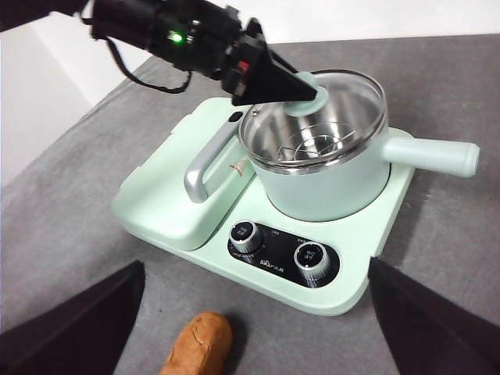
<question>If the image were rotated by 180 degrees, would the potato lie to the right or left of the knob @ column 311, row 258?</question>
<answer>Right</answer>
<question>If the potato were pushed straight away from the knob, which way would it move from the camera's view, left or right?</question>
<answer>Left</answer>
